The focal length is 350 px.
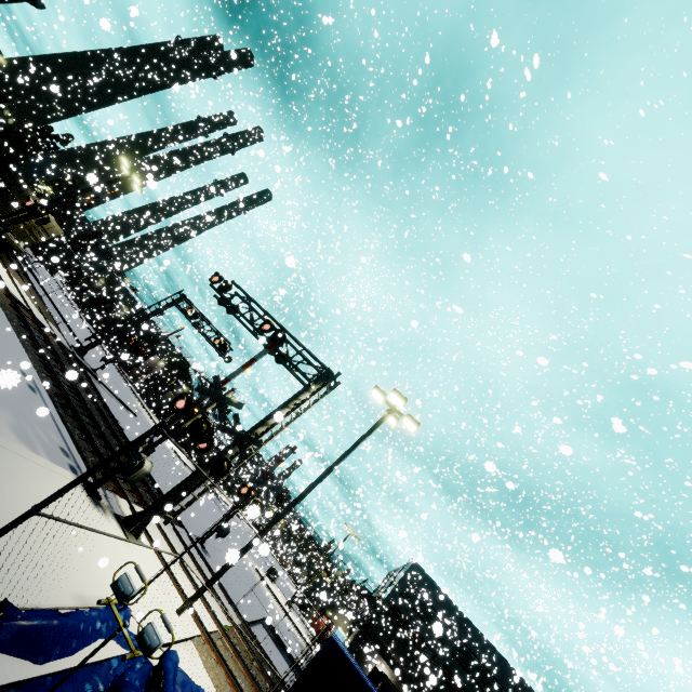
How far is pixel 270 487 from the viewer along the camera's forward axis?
70.0ft

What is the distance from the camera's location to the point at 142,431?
3073 cm

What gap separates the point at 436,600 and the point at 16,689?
51.4 meters

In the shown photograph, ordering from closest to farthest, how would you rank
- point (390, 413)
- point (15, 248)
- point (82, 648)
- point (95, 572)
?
point (82, 648)
point (95, 572)
point (390, 413)
point (15, 248)

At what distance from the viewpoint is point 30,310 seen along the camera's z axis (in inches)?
814

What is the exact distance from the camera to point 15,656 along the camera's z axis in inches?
180

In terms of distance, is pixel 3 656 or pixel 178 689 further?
pixel 178 689

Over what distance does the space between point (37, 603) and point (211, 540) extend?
2271cm

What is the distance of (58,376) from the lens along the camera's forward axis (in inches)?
682

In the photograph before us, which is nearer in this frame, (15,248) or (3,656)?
(3,656)

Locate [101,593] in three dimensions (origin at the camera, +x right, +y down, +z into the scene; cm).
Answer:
(-522, 526, 737)

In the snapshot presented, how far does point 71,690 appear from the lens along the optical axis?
5219mm

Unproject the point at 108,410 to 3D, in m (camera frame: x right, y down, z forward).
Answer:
(-15.07, 4.08, 21.97)

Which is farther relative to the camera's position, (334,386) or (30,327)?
(30,327)

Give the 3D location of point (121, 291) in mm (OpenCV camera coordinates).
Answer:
(-40304, -9809, 62156)

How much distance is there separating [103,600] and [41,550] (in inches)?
135

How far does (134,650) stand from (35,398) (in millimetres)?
12185

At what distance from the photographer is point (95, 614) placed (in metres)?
6.34

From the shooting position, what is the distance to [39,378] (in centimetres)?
1461

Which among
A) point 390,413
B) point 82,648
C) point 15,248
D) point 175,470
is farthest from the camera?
point 175,470

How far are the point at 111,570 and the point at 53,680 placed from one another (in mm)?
3800

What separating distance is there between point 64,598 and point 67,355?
20.3 metres

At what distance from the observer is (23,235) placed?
77.6 feet
